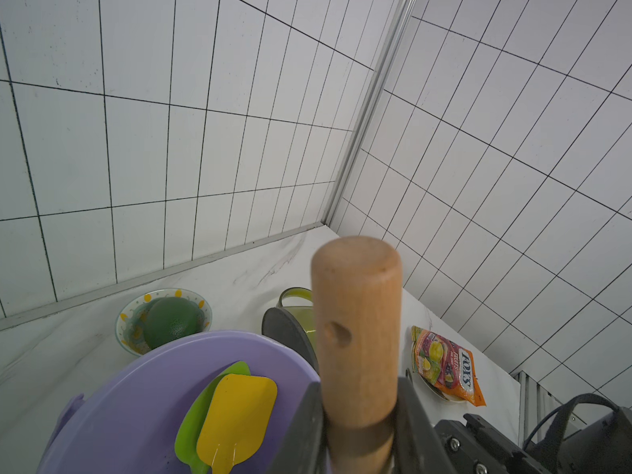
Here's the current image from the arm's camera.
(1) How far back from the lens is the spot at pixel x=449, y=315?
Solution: 74.2 centimetres
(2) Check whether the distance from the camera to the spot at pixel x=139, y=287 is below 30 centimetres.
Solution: No
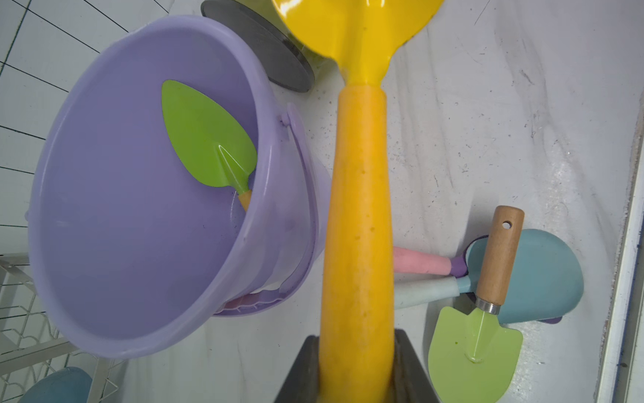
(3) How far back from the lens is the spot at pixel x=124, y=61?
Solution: 17.4 centimetres
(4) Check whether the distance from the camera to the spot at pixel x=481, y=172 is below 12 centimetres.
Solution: No
